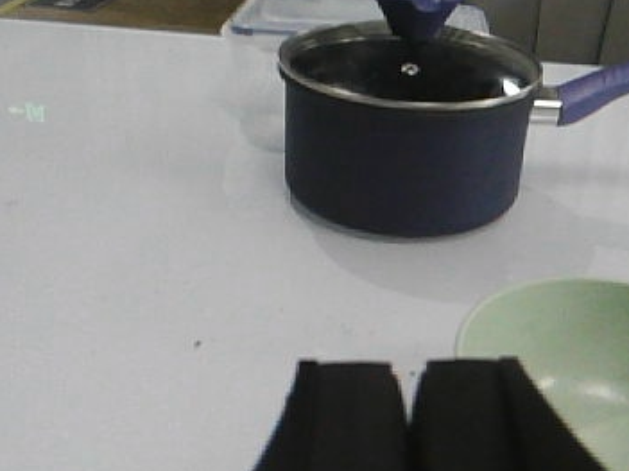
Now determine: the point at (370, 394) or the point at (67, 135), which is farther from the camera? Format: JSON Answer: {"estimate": "point at (67, 135)"}
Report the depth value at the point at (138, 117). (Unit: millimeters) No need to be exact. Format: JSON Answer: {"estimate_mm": 715}
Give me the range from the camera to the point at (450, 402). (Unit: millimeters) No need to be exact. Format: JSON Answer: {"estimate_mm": 106}
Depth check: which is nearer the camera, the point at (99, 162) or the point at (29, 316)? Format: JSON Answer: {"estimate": "point at (29, 316)"}
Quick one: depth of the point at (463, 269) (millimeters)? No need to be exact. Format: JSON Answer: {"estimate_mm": 523}
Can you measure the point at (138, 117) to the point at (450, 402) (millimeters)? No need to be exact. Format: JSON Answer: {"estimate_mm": 639}
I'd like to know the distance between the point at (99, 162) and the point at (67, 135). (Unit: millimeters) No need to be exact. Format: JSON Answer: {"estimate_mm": 57}
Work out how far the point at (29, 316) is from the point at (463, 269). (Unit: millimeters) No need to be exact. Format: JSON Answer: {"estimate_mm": 240}
